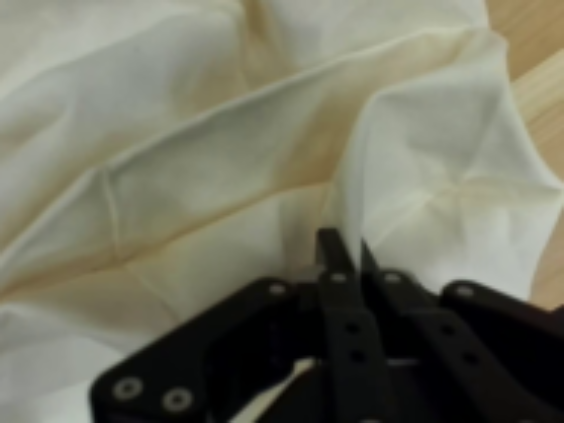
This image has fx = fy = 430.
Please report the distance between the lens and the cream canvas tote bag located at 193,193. 0.197 metres
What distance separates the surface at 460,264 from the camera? 0.197 metres
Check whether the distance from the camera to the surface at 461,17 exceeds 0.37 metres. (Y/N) N
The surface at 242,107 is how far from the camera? 0.184 metres
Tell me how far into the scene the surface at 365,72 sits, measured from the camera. 0.186 metres
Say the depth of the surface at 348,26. 0.180 metres
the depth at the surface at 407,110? 0.180 metres
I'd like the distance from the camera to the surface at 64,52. 0.163 metres
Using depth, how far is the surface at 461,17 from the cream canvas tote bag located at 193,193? 0.140 metres
